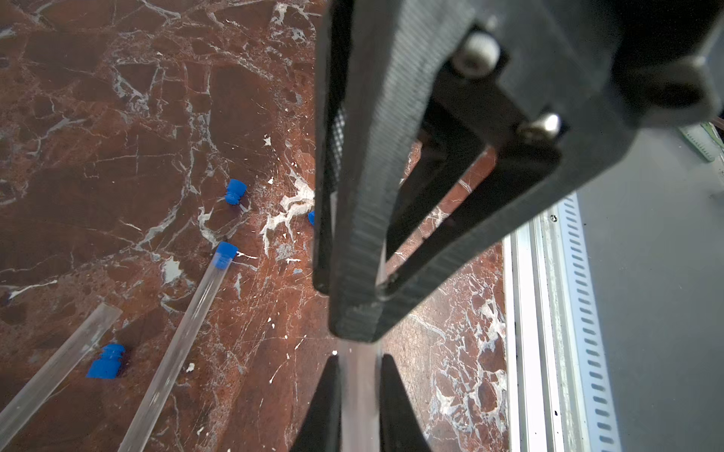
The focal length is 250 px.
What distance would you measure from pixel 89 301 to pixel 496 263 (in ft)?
1.290

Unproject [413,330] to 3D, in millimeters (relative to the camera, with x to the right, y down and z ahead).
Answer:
(52, 100, 253)

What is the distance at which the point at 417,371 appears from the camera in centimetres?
24.0

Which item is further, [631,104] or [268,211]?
[268,211]

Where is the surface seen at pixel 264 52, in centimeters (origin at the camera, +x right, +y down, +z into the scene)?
(-13.1, -21.8, 34.4)

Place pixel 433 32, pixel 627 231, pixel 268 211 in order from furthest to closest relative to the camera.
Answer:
pixel 627 231, pixel 268 211, pixel 433 32

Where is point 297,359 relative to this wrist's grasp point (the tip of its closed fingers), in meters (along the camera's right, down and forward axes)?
(-0.055, 0.059, 0.124)

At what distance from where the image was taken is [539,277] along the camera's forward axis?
1.035 ft

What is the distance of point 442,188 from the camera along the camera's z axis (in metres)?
0.091

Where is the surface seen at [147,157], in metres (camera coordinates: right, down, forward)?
(-0.214, -0.063, 0.253)

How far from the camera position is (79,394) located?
17.9 centimetres

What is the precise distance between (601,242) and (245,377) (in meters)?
0.476

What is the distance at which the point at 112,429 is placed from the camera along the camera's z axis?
0.579 ft

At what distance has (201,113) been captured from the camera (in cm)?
28.6

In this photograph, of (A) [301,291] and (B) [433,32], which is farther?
(A) [301,291]

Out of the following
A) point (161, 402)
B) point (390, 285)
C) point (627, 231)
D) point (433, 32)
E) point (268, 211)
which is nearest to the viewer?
point (433, 32)

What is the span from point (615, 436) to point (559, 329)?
104 mm

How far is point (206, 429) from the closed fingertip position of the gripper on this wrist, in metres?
0.174

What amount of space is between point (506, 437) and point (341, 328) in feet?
0.910

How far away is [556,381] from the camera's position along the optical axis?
270mm

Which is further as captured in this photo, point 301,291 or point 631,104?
point 301,291

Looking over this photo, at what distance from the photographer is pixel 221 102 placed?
298 mm

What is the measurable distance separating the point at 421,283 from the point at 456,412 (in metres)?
0.238

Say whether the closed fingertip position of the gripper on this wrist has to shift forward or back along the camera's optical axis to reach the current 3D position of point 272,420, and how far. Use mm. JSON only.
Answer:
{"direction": "forward", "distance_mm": 104}

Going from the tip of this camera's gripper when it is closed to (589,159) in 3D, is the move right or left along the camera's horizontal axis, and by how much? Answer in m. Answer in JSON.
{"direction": "right", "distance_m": 0.051}

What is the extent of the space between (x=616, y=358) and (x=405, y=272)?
0.395 meters

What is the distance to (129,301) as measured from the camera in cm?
20.6
